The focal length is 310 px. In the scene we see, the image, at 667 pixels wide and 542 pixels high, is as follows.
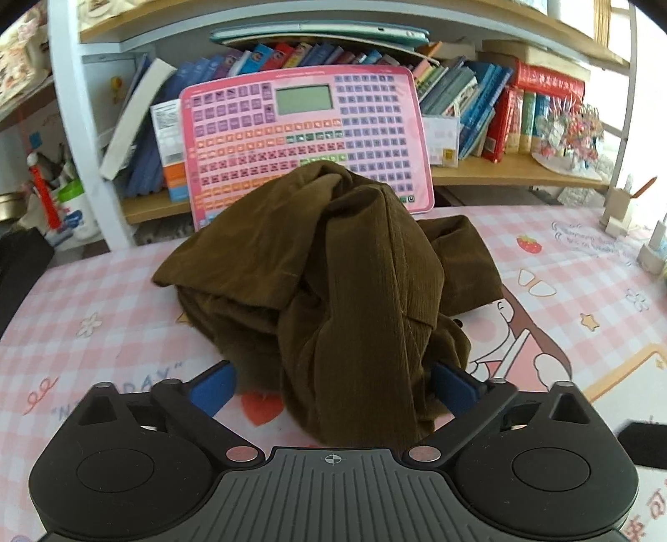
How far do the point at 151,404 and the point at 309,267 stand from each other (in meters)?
0.118

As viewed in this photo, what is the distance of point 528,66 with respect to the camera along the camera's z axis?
1.207 ft

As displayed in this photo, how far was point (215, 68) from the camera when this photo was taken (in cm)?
33.1

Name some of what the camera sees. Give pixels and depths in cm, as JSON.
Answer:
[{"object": "brown garment", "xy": [333, 267], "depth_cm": 14.7}, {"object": "bookshelf", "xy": [500, 171], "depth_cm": 44.8}, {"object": "bench", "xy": [104, 300], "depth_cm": 30.0}, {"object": "pink keyboard toy", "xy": [308, 134], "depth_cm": 34.9}]

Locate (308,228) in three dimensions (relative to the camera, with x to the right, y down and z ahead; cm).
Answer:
(-1.5, -3.4, 17.6)

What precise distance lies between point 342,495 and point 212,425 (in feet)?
0.127

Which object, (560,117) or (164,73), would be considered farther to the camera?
(560,117)

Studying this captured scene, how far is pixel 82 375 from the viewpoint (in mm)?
219

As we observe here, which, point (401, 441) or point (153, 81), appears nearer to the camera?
point (401, 441)

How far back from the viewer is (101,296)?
306mm

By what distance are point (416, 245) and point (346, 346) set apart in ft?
0.233

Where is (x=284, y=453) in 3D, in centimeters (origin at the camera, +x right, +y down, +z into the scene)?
(-1.1, 3.6, 6.0)

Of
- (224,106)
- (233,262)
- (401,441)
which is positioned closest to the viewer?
(401,441)

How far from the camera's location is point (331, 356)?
0.131 m

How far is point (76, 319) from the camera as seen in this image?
277mm

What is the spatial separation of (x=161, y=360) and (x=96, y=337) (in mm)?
104

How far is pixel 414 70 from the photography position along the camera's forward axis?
14.50 inches

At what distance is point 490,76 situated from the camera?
0.384 m
